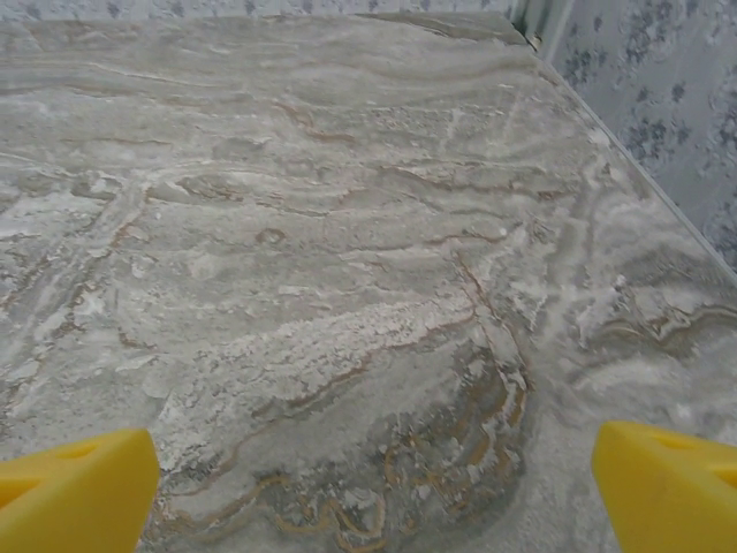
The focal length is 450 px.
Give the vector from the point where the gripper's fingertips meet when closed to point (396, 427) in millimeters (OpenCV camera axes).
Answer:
(9, 24, 82)

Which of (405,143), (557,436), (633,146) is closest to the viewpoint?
(557,436)

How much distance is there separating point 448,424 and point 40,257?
0.20m

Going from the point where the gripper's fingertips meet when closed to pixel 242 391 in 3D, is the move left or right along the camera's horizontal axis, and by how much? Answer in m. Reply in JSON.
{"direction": "left", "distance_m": 0.052}

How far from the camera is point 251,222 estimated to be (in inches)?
9.36

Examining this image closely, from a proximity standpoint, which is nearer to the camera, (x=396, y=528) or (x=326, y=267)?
(x=396, y=528)

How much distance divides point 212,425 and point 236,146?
0.570ft

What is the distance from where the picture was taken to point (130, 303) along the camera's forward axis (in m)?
0.20

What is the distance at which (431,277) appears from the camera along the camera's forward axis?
0.730 feet

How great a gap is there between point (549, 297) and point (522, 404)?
0.06 meters

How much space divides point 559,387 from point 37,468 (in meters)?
0.18

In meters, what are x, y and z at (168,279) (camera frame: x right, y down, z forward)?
(-0.095, 0.001, 0.212)

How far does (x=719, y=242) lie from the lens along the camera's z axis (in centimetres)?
30.5

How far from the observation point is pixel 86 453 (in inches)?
3.16

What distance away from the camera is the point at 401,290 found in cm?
21.6

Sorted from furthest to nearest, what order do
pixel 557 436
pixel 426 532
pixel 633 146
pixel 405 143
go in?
pixel 633 146, pixel 405 143, pixel 557 436, pixel 426 532

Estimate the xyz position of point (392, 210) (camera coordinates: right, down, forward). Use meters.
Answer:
(0.012, -0.037, 0.250)

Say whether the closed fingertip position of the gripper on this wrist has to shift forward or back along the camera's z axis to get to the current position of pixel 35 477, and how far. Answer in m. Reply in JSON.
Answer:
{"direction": "back", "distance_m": 0.022}

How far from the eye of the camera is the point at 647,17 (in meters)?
0.35

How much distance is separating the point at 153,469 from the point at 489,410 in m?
0.13

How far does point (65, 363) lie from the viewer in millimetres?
183

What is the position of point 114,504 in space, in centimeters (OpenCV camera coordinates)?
(-4.6, 4.1, 8.1)

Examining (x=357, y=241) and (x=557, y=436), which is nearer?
(x=557, y=436)

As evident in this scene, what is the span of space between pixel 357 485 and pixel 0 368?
0.15 metres

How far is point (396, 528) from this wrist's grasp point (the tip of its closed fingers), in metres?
0.08

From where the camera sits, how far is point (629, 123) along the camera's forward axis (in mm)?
375
